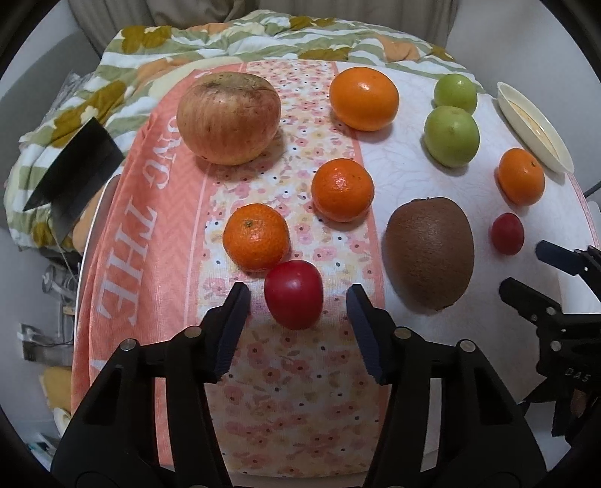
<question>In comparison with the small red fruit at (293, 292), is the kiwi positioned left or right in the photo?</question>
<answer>right</answer>
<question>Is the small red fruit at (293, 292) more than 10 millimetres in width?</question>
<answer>yes</answer>
